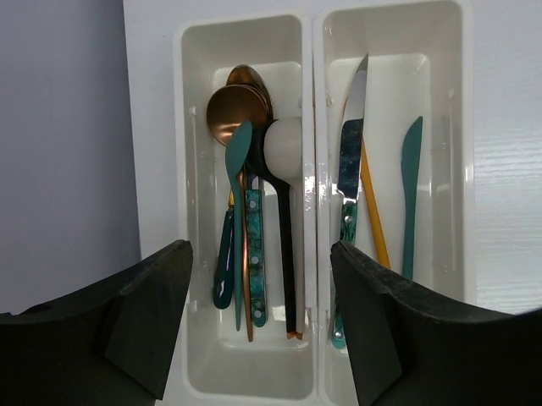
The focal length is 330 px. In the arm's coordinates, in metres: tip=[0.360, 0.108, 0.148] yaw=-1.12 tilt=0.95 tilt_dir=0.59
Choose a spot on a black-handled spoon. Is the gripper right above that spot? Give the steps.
Black-handled spoon: at (285, 245)
Spot straight below the gripper: (294, 234)
Error right in the picture ≈ -0.007 m
Error up in the picture ≈ -0.009 m
Picture right, in the arm's axes = (cos(yaw), sin(yaw)) = (cos(-1.12), sin(-1.12)) = (0.436, -0.900)
Picture up, in the arm's axes = (-sin(yaw), cos(yaw)) = (0.900, 0.436)
Move = error right × picture right + error up × picture up = -0.007 × (0.436, -0.900) + (-0.009) × (0.900, 0.436) = (-0.011, 0.002) m
Target = tip + move = (0.360, 0.108) + (-0.011, 0.002) = (0.349, 0.110) m
Length of the move = √((-0.011)² + 0.002²) = 0.011 m
Lined up (within 0.02 m)? 0.011 < 0.02, so yes
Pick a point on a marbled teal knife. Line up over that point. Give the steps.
Marbled teal knife: at (350, 164)
Spot straight below the gripper: (294, 234)
Error right in the picture ≈ 0.044 m
Error up in the picture ≈ 0.055 m
Picture right, in the arm's axes = (cos(yaw), sin(yaw)) = (cos(-1.12), sin(-1.12)) = (0.436, -0.900)
Picture up, in the arm's axes = (-sin(yaw), cos(yaw)) = (0.900, 0.436)
Move = error right × picture right + error up × picture up = 0.044 × (0.436, -0.900) + 0.055 × (0.900, 0.436) = (0.069, -0.016) m
Target = tip + move = (0.360, 0.108) + (0.069, -0.016) = (0.429, 0.092) m
Length of the move = √(0.069² + (-0.016)²) = 0.071 m
Already lined up (within 0.02 m)? 0.071 ≥ 0.02, so no
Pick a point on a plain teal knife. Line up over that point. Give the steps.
Plain teal knife: at (412, 185)
Spot straight below the gripper: (294, 234)
Error right in the picture ≈ 0.093 m
Error up in the picture ≈ 0.037 m
Picture right, in the arm's axes = (cos(yaw), sin(yaw)) = (cos(-1.12), sin(-1.12)) = (0.436, -0.900)
Picture up, in the arm's axes = (-sin(yaw), cos(yaw)) = (0.900, 0.436)
Move = error right × picture right + error up × picture up = 0.093 × (0.436, -0.900) + 0.037 × (0.900, 0.436) = (0.074, -0.068) m
Target = tip + move = (0.360, 0.108) + (0.074, -0.068) = (0.434, 0.040) m
Length of the move = √(0.074² + (-0.068)²) = 0.100 m
Already lined up (within 0.02 m)? 0.100 ≥ 0.02, so no
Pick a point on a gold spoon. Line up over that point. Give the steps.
Gold spoon: at (235, 115)
Spot straight below the gripper: (294, 234)
Error right in the picture ≈ -0.043 m
Error up in the picture ≈ 0.093 m
Picture right, in the arm's axes = (cos(yaw), sin(yaw)) = (cos(-1.12), sin(-1.12)) = (0.436, -0.900)
Picture up, in the arm's axes = (-sin(yaw), cos(yaw)) = (0.900, 0.436)
Move = error right × picture right + error up × picture up = -0.043 × (0.436, -0.900) + 0.093 × (0.900, 0.436) = (0.065, 0.079) m
Target = tip + move = (0.360, 0.108) + (0.065, 0.079) = (0.425, 0.187) m
Length of the move = √(0.065² + 0.079²) = 0.102 m
Already lined up (within 0.02 m)? 0.102 ≥ 0.02, so no
